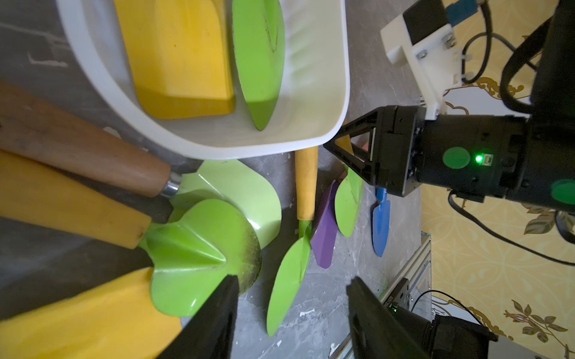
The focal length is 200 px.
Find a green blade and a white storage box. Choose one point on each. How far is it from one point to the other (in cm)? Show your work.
Green blade: pixel (292, 269), depth ≈ 18.2 cm
White storage box: pixel (306, 121), depth ≈ 17.7 cm
Gap across the image ≈ 12.6 cm
Depth gap = 18.2 − 17.7 = 0.5 cm
Straight-line distance = √(gap across the image² + depth gap²) = √(12.6² + 0.5²) = 12.6 cm
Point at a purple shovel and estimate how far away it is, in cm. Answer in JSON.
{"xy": [324, 229], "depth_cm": 23.0}
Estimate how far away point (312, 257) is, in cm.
24.1
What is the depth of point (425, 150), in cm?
15.8
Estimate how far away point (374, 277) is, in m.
0.35
